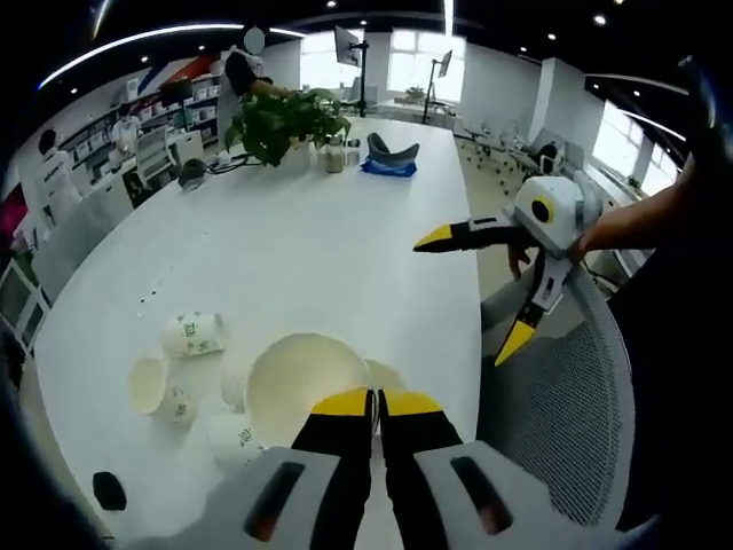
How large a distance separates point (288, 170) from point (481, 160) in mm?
3918

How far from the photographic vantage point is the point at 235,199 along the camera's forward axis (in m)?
0.59

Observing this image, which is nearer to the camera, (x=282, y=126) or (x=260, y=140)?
(x=282, y=126)

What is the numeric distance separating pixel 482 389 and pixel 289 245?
0.42 metres

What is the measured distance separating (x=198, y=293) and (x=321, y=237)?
26.6cm

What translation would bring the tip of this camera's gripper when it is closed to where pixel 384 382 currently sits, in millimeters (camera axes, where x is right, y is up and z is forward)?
(13, -44, 71)

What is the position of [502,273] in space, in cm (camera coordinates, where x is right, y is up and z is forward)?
(100.5, 0.2, 168.3)

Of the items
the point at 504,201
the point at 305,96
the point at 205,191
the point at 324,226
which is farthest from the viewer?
the point at 504,201

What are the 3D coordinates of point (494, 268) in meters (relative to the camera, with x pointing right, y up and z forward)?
(0.948, 0.038, 1.717)

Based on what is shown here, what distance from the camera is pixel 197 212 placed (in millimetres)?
544

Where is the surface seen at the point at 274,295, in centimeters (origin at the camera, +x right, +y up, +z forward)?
(-15.7, -3.4, 36.6)

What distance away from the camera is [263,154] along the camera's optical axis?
0.62 metres

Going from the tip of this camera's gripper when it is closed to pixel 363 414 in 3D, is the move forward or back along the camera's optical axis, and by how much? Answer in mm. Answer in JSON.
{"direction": "back", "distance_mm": 39}

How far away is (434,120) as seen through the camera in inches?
104.52

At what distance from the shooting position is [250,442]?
16.2 cm

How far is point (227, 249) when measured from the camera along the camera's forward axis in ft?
1.44

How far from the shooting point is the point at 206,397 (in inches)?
9.17

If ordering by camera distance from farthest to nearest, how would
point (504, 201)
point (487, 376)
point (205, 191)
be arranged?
point (504, 201)
point (205, 191)
point (487, 376)

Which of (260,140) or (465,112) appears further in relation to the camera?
(465,112)

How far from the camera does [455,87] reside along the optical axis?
12.336 feet

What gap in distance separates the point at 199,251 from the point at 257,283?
0.20 meters

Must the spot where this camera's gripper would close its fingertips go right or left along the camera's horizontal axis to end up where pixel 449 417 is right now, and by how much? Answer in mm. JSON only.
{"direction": "right", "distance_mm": 97}

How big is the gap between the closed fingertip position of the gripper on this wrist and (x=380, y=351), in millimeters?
197

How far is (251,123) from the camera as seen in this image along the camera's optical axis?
0.52 m

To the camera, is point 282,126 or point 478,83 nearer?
point 282,126

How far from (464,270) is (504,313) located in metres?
0.12

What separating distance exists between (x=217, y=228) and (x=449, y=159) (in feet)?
3.02
